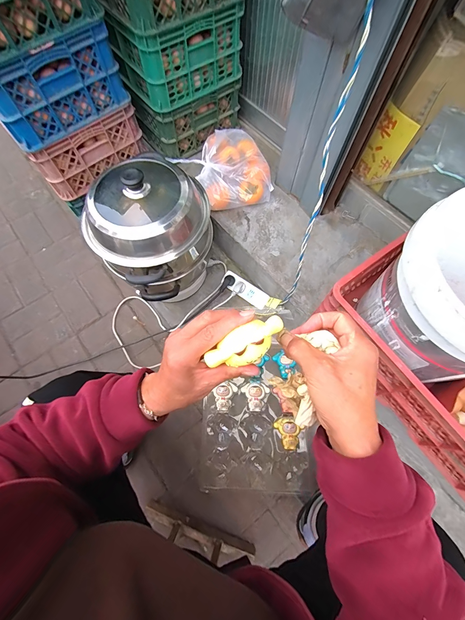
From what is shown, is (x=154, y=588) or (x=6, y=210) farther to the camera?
(x=6, y=210)

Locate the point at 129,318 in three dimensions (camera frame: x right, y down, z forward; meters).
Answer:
(-0.368, 0.031, 1.001)

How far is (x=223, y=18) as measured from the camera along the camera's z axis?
0.740 m

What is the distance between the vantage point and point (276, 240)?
0.877 metres

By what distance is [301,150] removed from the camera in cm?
79.0

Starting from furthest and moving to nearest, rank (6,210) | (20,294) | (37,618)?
(6,210), (20,294), (37,618)

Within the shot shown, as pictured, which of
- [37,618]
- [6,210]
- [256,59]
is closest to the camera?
[37,618]

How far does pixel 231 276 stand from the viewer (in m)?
0.915

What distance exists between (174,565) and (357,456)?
19.9cm

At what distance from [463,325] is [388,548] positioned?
1.014 feet

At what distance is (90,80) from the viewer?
68.3cm

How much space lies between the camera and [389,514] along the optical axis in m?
0.225

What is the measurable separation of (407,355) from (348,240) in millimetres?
443

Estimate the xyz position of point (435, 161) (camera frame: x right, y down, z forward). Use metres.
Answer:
(0.474, -0.347, 0.653)

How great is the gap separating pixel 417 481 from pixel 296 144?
821 millimetres

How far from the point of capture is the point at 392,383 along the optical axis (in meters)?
0.628

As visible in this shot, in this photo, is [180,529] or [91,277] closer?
[180,529]

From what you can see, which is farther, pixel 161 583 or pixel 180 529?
pixel 180 529

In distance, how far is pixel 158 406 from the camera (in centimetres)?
31.4

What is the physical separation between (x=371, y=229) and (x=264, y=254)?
350 millimetres

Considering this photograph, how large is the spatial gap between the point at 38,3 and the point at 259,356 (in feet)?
2.609

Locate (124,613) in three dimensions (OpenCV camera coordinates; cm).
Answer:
(-7.8, 22.1, 20.3)

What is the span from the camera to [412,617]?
218 mm
